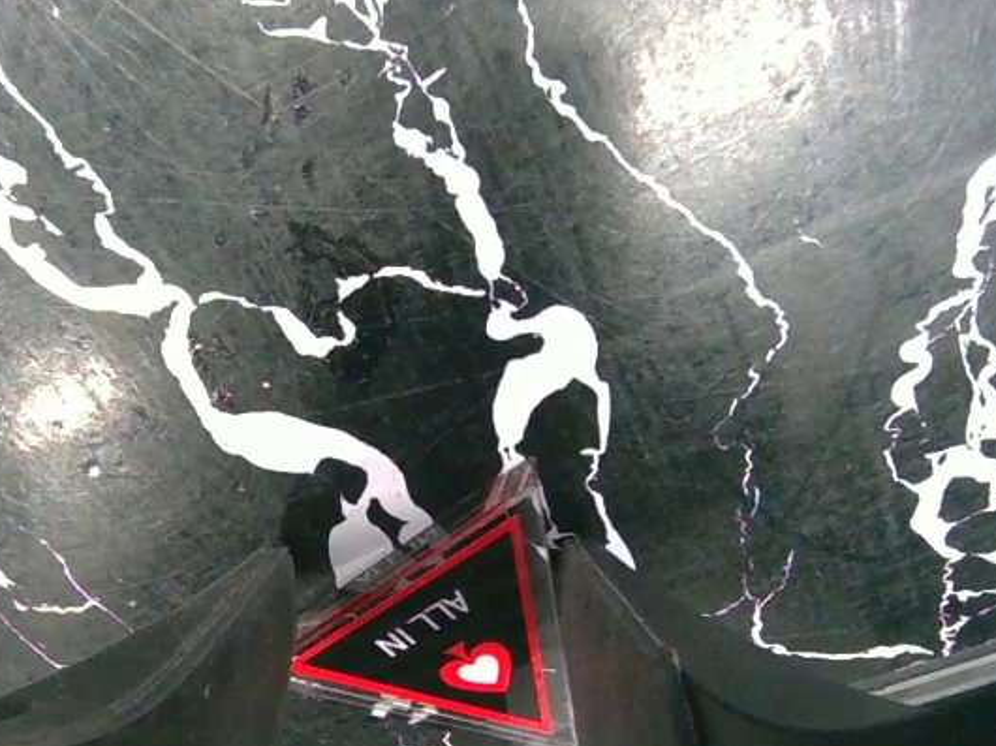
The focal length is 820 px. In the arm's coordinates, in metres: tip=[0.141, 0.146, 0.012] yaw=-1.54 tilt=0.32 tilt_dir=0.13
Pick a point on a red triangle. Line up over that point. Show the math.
Red triangle: pixel (485, 668)
Going straight down, the gripper lands at: (429, 556)
Error right in the picture: about 0.011 m
Error up in the picture: about -0.025 m
Picture right, in the arm's axes = (cos(yaw), sin(yaw)) = (cos(-1.54), sin(-1.54)) = (0.031, -1.000)
Picture up, in the arm's axes = (-sin(yaw), cos(yaw)) = (1.000, 0.031)
Move = error right * picture right + error up * picture up = 0.011 * (0.031, -1.000) + (-0.025) * (1.000, 0.031) = (-0.025, -0.012) m
Target = tip + move = (0.141, 0.146) + (-0.025, -0.012) = (0.116, 0.134) m
Length of the move = sqrt((-0.025)^2 + (-0.012)^2) = 0.028 m
Lined up before moving (within 0.02 m)? 0.028 >= 0.02, so no
